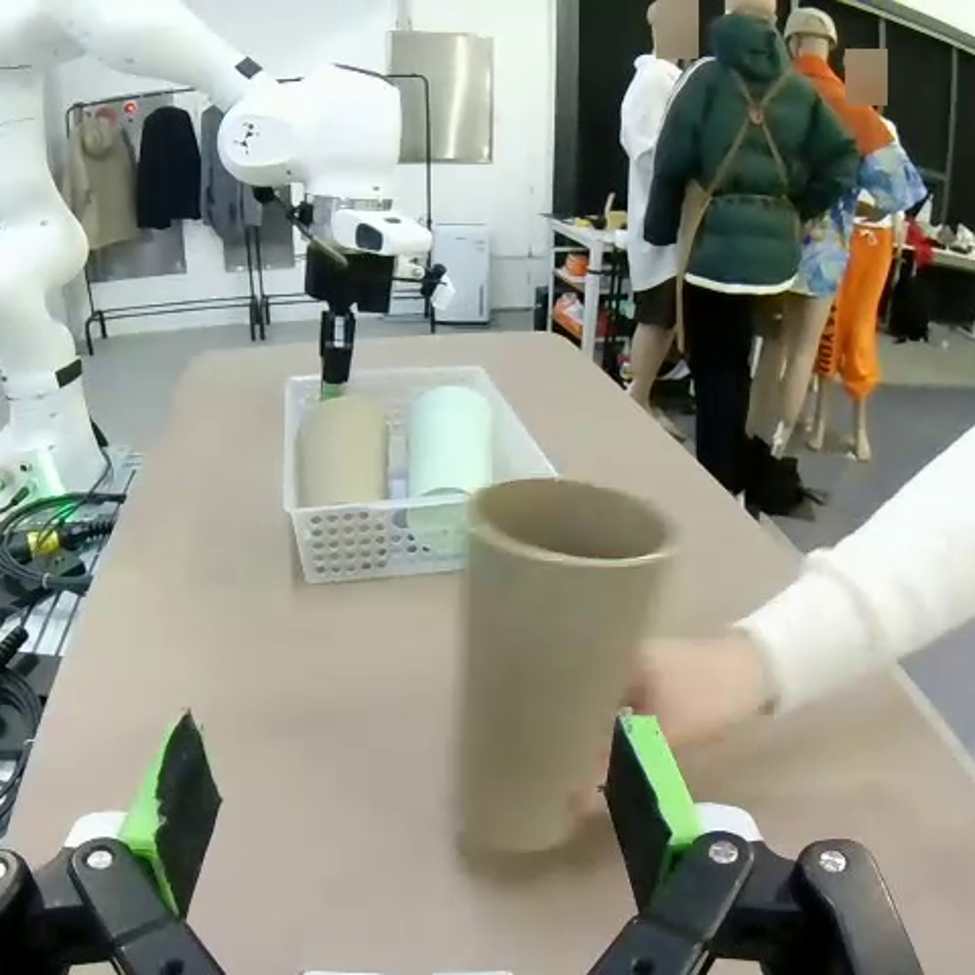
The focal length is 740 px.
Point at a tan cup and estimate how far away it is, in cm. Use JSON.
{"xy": [551, 651], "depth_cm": 26.7}
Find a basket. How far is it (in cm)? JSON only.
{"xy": [407, 537], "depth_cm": 55.3}
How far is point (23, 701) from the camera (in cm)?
62.1
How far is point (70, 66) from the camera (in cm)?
306.5
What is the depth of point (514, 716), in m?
0.288
